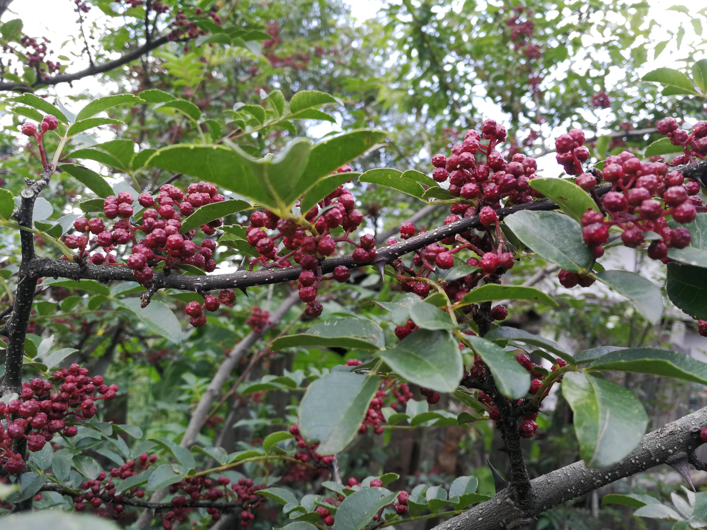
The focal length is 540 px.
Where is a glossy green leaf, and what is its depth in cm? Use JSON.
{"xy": [336, 335], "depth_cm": 15.1}
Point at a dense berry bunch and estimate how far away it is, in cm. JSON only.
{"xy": [311, 242], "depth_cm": 16.2}
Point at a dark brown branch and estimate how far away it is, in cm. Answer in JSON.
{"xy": [278, 273], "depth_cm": 17.7}
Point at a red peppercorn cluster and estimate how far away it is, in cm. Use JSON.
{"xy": [152, 228], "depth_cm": 19.2}
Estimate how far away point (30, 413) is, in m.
0.216
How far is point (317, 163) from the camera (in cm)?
13.8
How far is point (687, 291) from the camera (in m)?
0.163
